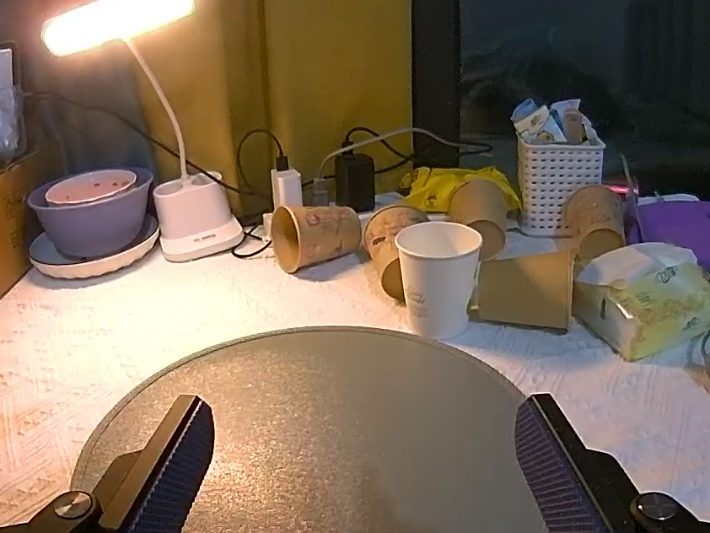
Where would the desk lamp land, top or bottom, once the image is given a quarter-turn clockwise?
top
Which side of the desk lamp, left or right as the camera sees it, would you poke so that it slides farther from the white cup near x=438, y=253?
right
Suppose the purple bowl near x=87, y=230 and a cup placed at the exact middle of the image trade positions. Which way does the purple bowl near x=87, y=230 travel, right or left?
right
